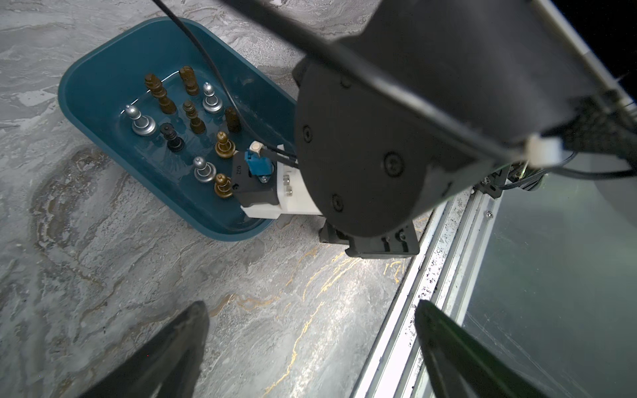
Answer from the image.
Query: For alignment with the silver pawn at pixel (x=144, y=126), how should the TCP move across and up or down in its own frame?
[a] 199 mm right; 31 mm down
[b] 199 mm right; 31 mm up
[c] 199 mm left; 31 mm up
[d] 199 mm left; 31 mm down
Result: [c]
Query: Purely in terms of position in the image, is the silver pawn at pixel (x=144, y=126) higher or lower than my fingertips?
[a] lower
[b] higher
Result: [b]
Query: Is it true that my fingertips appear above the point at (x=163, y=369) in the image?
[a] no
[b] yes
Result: [b]
